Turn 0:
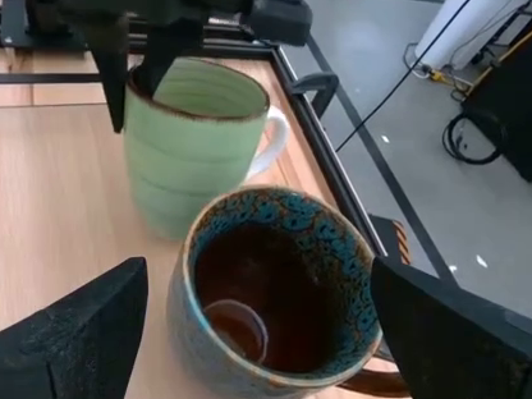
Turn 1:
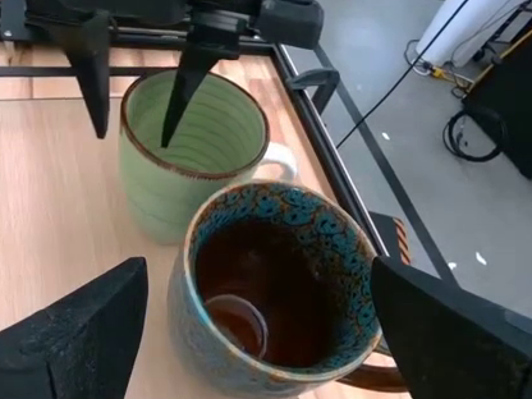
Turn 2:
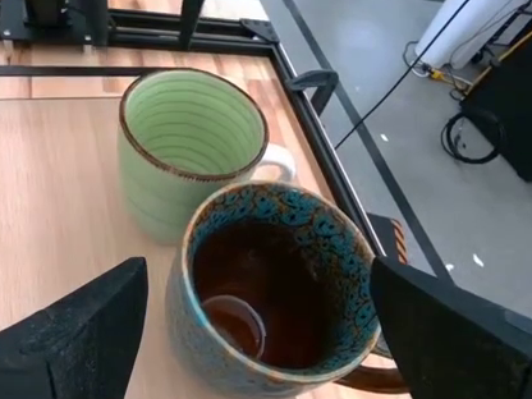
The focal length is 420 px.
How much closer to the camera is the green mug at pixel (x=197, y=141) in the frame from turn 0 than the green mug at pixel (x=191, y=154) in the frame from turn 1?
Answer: 55mm
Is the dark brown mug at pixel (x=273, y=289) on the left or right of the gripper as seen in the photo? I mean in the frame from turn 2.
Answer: Right
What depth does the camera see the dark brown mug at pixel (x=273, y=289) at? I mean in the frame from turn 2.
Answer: 267mm
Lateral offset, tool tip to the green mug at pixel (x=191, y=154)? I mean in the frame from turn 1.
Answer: Left: 37mm
